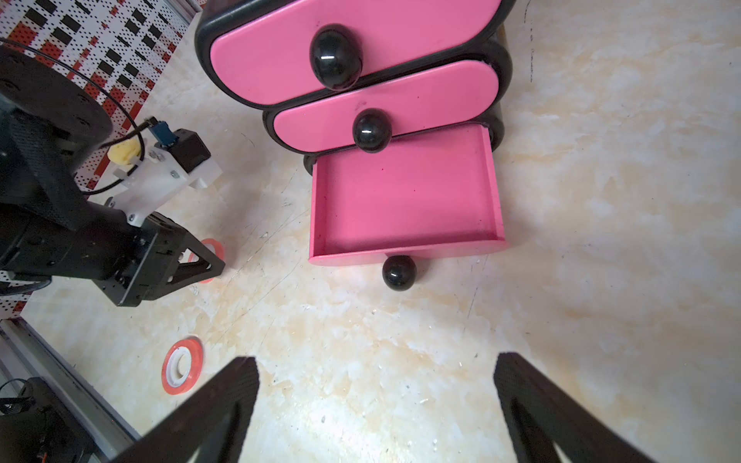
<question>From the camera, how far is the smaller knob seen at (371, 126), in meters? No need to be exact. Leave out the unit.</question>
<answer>0.19</answer>
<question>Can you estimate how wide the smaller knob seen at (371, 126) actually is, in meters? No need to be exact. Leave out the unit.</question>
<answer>0.03</answer>
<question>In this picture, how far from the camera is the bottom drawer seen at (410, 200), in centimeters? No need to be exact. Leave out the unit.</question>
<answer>27</answer>
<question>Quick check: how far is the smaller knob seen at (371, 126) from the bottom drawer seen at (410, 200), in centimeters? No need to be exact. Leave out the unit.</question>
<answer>9</answer>
